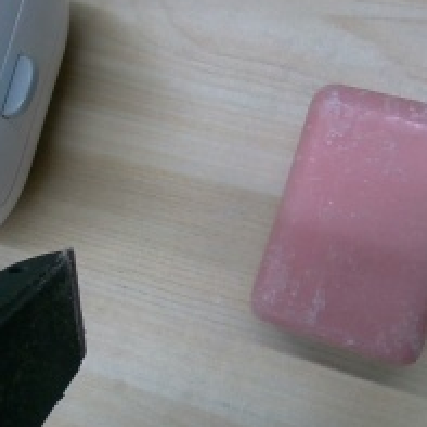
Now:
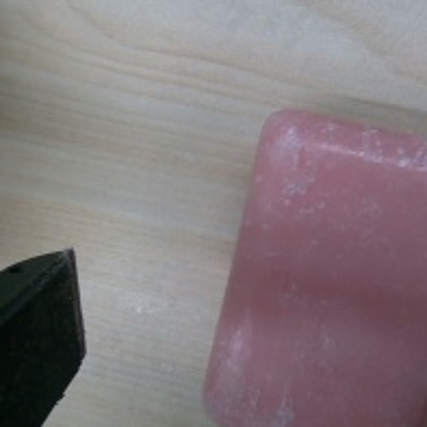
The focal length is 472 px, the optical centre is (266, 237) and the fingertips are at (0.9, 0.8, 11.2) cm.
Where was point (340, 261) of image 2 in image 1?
[366, 184]
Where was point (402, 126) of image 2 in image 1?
[414, 100]
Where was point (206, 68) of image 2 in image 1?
[268, 69]
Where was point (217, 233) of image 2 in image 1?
[267, 190]
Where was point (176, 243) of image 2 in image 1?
[234, 197]
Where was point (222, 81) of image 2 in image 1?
[278, 78]
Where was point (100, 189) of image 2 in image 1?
[177, 155]
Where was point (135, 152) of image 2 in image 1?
[207, 127]
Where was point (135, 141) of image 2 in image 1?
[208, 120]
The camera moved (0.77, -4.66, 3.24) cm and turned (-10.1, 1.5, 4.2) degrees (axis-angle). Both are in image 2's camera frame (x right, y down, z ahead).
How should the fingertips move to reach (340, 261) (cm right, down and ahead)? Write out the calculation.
In image 1: (366, 184)
Lens distortion: small
Corrected for the turn = (366, 184) rotated by (10.1, -1.5, -4.2) degrees = (349, 91)
Disparity in y = 91 − 261 = -170 px
Pixels from centre = 91 − 237 = -146 px
Depth = (focal length × move down − pixels from centre × move ahead) / disparity = (472 × (-4.66) − (-146) × 3.24) / (-170) = (-2199.52 − (-473.04)) / (-170) = -1726.48 / (-170) = 10.2 cm
Right of the camera = (x − centre x) × depth / focal length = (340 − 266) × 10.2 / 472 = 1.6 cm
Down from the camera = (y − centre y) × depth / focal length = (261 − 237) × 10.2 / 472 = 0.5 cm
From the fingertips = (right, down, depth) − fingertips = (1.6, 0.5, 10.2) − (0.9, 0.8, 11.2) = (0.7, -0.3, -1.0) cm
Would closing now pinch that exact spot? yes
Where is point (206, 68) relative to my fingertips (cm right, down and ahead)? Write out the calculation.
In image 1: (268, 69)
Lens distortion: small
Corrected for the turn = (268, 69) rotated by (10.1, -1.5, -4.2) degrees = (239, -31)
Disparity in y = -31 − 68 = -99 px
Pixels from centre = -31 − 237 = -268 px
Depth = (focal length × move down − pixels from centre × move ahead) / disparity = (472 × (-4.66) − (-268) × 3.24) / (-99) = (-2199.52 − (-868.32)) / (-99) = -1331.2 / (-99) = 13.4 cm
Right of the camera = (x − centre x) × depth / focal length = (206 − 266) × 13.4 / 472 = -1.7 cm
Down from the camera = (y − centre y) × depth / focal length = (68 − 237) × 13.4 / 472 = -4.8 cm
From the fingertips = (right, down, depth) − fingertips = (-1.7, -4.8, 13.4) − (0.9, 0.8, 11.2) = (-2.6, -5.6, 2.2) cm
Would closing now pinch that exact spot? no
